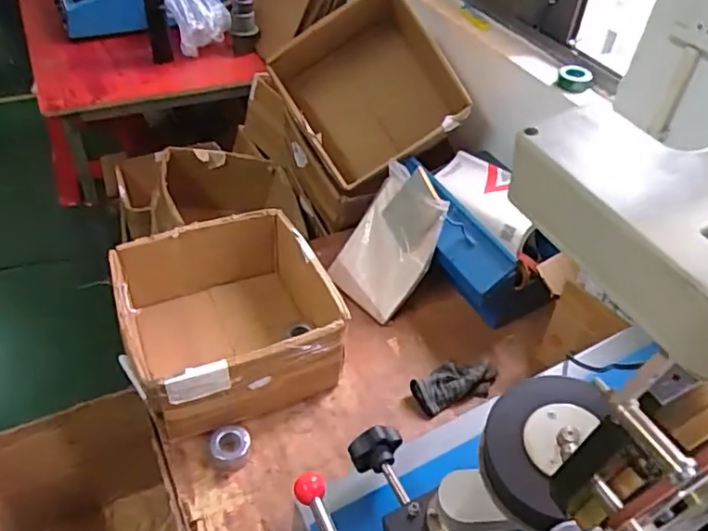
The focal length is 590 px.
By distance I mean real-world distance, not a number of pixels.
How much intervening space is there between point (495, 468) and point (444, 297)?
705mm

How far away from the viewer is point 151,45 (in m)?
1.90

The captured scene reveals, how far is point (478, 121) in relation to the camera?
127.0 centimetres

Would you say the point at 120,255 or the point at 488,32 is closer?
the point at 120,255

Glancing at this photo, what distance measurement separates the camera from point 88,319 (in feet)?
5.65

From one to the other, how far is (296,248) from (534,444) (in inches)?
25.58

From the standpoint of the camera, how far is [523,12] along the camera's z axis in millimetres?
1289

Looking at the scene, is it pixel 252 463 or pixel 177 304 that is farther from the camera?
pixel 177 304

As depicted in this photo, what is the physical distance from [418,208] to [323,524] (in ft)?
2.19

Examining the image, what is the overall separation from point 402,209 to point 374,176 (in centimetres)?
11.2

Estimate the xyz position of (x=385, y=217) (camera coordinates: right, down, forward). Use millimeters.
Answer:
(63, -95, 1172)

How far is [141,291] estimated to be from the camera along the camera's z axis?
42.45 inches

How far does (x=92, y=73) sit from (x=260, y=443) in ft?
4.30

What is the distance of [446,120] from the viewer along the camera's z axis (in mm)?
1191

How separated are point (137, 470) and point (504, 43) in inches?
46.39

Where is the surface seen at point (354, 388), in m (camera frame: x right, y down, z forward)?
(0.000, 0.218, 1.048)

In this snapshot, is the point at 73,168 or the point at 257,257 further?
the point at 73,168

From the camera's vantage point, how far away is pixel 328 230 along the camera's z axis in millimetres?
1402

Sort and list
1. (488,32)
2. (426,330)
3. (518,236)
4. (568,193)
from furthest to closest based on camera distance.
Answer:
1. (488,32)
2. (426,330)
3. (518,236)
4. (568,193)

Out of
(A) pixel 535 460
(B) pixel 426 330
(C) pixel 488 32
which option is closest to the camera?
(A) pixel 535 460

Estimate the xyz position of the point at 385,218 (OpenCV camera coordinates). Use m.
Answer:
(0.063, -0.093, 1.171)

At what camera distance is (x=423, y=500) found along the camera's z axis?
2.060 feet

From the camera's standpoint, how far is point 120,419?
103.2 cm
